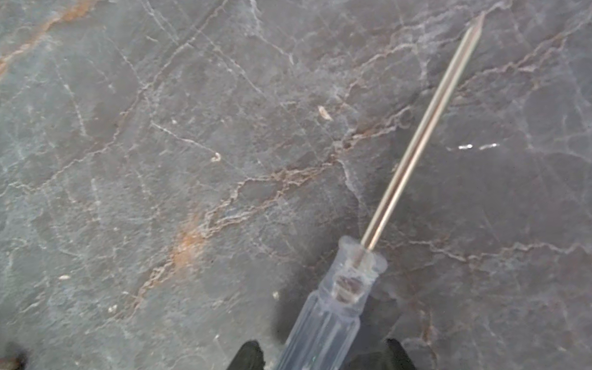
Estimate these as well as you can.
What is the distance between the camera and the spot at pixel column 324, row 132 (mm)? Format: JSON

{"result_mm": 107}

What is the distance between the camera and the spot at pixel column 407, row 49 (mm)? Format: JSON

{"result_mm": 99}

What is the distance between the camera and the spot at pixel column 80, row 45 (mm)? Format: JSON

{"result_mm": 135}

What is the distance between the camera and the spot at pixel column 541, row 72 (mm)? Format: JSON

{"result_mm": 89}

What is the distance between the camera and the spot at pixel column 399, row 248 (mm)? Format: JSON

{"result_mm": 99}

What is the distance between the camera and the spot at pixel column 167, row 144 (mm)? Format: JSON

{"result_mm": 123}

